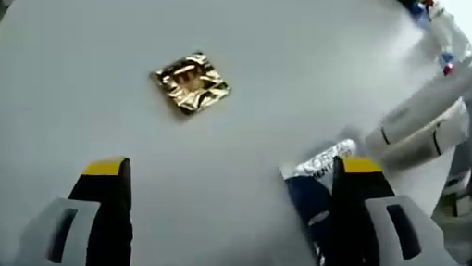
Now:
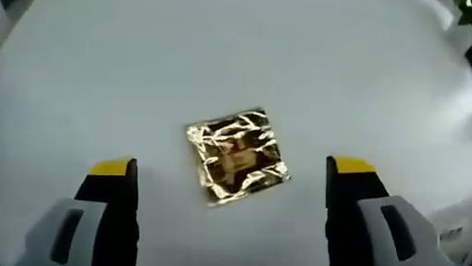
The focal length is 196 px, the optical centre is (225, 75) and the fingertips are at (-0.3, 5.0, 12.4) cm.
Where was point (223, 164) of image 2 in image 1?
[182, 90]
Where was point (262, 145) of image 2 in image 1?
[206, 74]
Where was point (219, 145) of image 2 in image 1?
[177, 79]
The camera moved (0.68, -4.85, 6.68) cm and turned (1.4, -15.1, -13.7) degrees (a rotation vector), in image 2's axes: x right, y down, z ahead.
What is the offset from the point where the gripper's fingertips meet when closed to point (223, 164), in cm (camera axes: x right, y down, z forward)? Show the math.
In image 1: (182, 90)
Lens distortion: too large to triangulate
Depth by eye: about 13.2 cm
Right of the camera: about -0.1 cm
Down from the camera: about 6.4 cm
From the fingertips = (right, down, depth) - fingertips = (-0.1, 6.4, 13.2) - (-0.3, 5.0, 12.4) = (0.2, 1.4, 0.8) cm
Between the fingers? maybe
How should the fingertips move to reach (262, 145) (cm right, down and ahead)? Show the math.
In image 1: (206, 74)
Lens distortion: small
Without the rotation = (206, 74) rotated by (-1.4, 15.1, 13.7) degrees = (258, 80)
Parallax in y = 80 - 145 = -65 px
Pixels from centre = 80 - 75 = 5 px
Depth = (focal length * move down - pixels from centre * move ahead) / parallax = (196 * (-4.85) - 5 * 6.68) / (-65) = (-950.6 - 33.4) / (-65) = -984 / (-65) = 15.1 cm
Right of the camera: about 3.0 cm
Down from the camera: about 5.7 cm
From the fingertips = (right, down, depth) - fingertips = (3.0, 5.7, 15.1) - (-0.3, 5.0, 12.4) = (3.3, 0.7, 2.7) cm
Between the fingers? no
